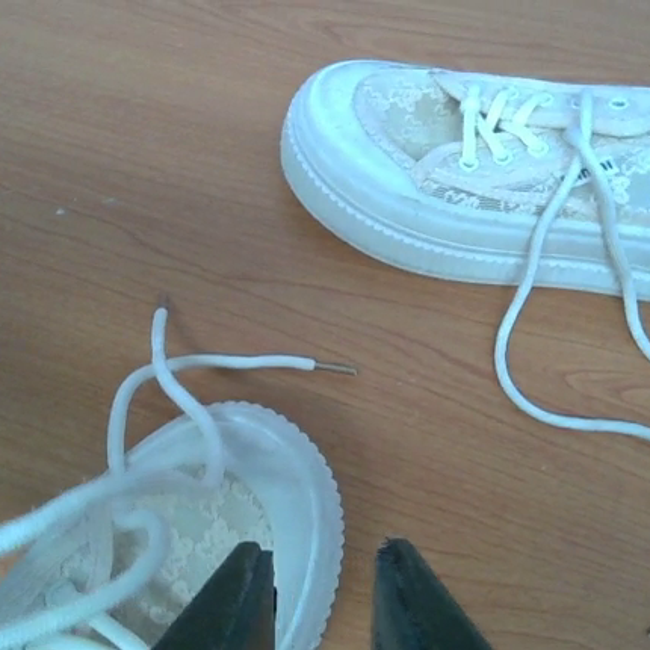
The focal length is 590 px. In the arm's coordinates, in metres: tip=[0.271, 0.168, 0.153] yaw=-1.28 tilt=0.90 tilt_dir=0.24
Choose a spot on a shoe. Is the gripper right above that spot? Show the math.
Shoe: pixel (126, 544)
Spot straight below the gripper: (304, 606)
Error right in the picture ≈ -0.059 m
Error up in the picture ≈ 0.018 m
Picture right, in the arm's axes = (cos(yaw), sin(yaw)) = (cos(-1.28), sin(-1.28)) = (0.287, -0.958)
Picture up, in the arm's axes = (-sin(yaw), cos(yaw)) = (0.958, 0.287)
Move = error right × picture right + error up × picture up = -0.059 × (0.287, -0.958) + 0.018 × (0.958, 0.287) = (0.000, 0.062) m
New position = tip + move = (0.271, 0.168) + (0.000, 0.062) = (0.271, 0.230) m
Distance to move = √(0.000² + 0.062²) = 0.062 m
Lined up (within 0.02 m)? 0.062 ≥ 0.02, so no
